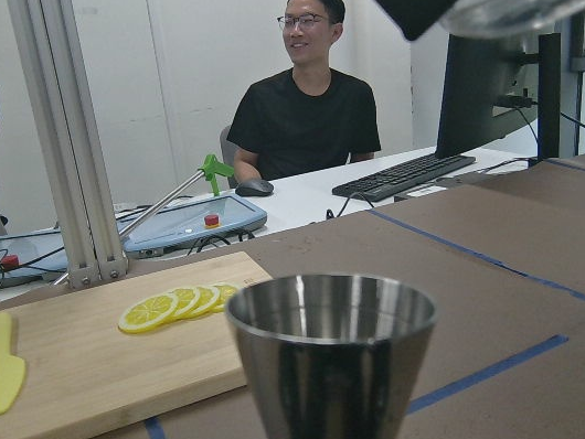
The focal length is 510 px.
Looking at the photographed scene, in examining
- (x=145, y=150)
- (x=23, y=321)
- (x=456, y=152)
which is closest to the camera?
(x=23, y=321)

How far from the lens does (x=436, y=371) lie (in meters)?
0.403

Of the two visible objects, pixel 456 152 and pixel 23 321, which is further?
pixel 456 152

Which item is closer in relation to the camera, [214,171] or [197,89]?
[214,171]

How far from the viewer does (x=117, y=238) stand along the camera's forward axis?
61.6 cm

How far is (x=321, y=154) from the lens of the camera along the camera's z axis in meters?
1.751

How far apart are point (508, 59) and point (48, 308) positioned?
3.050ft

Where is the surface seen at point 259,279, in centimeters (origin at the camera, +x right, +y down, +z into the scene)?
(-3.5, 6.5, 55.7)

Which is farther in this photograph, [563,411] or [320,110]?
[320,110]

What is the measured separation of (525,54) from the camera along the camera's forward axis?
106.3 centimetres

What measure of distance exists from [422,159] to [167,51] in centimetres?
151.4

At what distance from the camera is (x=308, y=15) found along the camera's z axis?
1570 millimetres

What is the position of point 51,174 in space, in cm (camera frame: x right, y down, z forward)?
(-26.8, -5.0, 56.7)

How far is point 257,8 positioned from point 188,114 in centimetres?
65.0

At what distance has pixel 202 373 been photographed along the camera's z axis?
0.399 metres

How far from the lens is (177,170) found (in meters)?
2.611

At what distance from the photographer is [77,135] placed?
569mm

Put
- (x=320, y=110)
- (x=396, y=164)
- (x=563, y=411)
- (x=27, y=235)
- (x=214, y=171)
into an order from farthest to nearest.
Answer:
(x=320, y=110) > (x=396, y=164) > (x=214, y=171) > (x=27, y=235) > (x=563, y=411)

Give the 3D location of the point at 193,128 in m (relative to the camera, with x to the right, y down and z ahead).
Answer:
(-0.503, -0.463, 2.599)

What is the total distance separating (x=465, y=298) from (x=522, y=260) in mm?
115

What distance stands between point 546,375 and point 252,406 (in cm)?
22.1

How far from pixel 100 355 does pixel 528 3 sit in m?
0.422

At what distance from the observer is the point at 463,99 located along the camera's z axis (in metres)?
0.928
